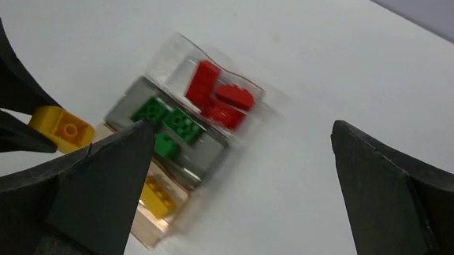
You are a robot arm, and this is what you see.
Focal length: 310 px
Operator: If someone blew on the small green lego at (154, 109) from the side facing away from the middle of the photo, which way would it drift in the image, right or left?
Robot: right
Operator: Scanning the image from right to left, would you reach the small green lego at (154, 109) after or before the gripper?
Robot: after
Operator: If the small green lego at (154, 109) is ranked as more distant from the camera than the yellow lego at (61, 127), is that ranking correct or wrong?
Robot: correct
Operator: To approach the yellow lego at (61, 127) from its side facing away from the gripper, should you come in from the right or left, in the camera's view?
Robot: left
Operator: If the yellow lego at (61, 127) slid a bit rightward in the camera's view, would the room between it and the gripper become larger or smaller?
Robot: smaller
